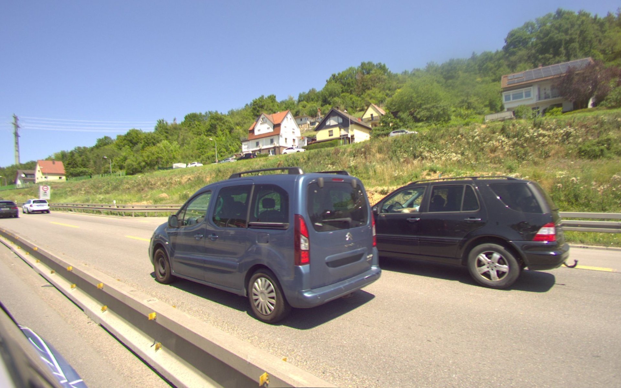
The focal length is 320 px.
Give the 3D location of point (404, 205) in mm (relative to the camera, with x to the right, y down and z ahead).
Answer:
(828, 100, 2716)

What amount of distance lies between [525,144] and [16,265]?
33.1 meters

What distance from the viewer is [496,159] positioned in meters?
27.4

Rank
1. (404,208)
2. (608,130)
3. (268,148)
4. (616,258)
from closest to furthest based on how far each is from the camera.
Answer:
(404,208), (616,258), (608,130), (268,148)

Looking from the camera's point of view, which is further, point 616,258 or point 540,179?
point 540,179

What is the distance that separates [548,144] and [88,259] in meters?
32.1

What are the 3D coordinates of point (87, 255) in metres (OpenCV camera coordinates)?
(-5.76, 1.62, 8.50)

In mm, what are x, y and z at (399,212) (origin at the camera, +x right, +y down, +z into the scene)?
(796, 159, 2737)

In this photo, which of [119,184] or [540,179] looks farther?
[119,184]

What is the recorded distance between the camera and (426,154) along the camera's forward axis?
31.0m

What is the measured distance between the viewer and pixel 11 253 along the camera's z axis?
29.6 feet

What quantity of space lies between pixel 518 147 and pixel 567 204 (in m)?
27.2

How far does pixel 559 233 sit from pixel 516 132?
2943 centimetres

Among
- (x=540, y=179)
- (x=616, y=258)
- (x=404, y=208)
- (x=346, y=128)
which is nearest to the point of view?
(x=404, y=208)

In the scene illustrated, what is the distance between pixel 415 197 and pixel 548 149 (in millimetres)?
30067

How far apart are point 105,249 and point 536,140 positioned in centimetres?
3150

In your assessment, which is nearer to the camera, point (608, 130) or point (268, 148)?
point (608, 130)

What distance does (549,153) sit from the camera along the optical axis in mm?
26108

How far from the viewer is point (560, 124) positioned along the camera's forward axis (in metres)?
28.5

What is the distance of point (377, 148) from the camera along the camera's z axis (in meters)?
35.2

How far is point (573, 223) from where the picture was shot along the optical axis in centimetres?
438

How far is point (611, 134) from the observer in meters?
24.6

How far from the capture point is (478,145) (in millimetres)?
29536
